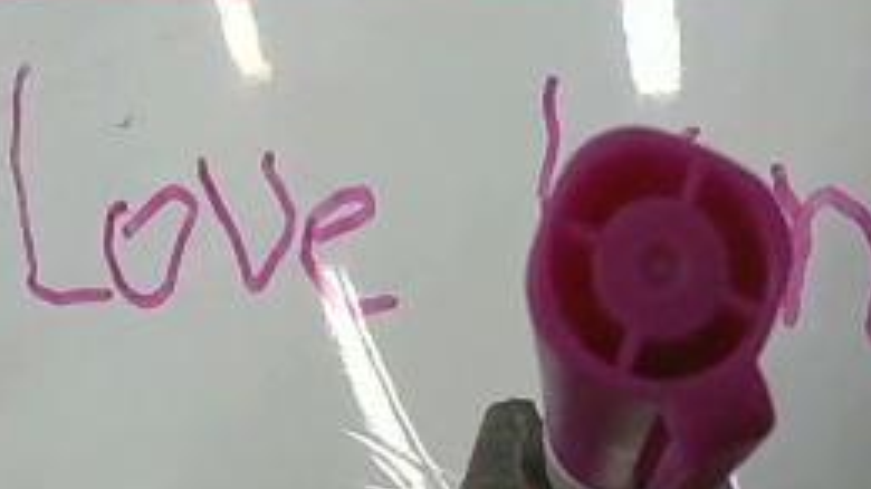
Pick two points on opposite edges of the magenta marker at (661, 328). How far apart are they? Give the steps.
Physical span ~ 1.1 cm
Opposite edges: (532, 316), (766, 339)
Apparent span = sqrt((766 - 532)**2 + (339 - 316)**2) = 235 px
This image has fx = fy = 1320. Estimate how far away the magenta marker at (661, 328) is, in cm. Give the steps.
Depth = focal length * physical span / apparent span = 1320 * 1.1 / 235 = 6.2 cm
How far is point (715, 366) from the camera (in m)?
0.065
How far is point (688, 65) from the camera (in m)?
0.197
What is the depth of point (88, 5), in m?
0.245
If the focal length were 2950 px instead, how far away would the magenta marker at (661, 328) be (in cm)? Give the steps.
Depth = focal length * physical span / apparent span = 2950 * 1.1 / 235 = 13.8 cm
